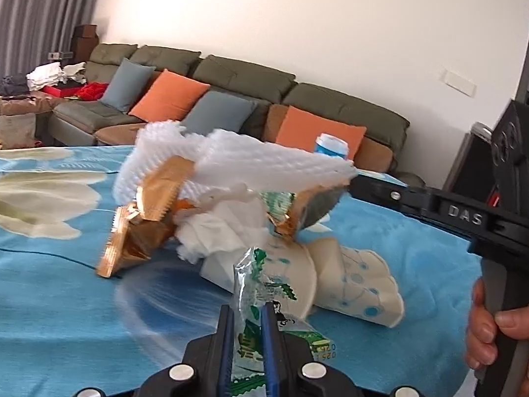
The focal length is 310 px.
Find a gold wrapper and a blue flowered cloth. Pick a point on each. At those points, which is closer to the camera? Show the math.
Gold wrapper: at (142, 224), depth ~ 19.5 cm
Blue flowered cloth: at (0, 336), depth ~ 12.5 cm
Depths: 12.5 < 19.5
Answer: blue flowered cloth
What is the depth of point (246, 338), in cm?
12.1
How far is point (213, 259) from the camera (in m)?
0.188
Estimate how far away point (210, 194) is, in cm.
21.6
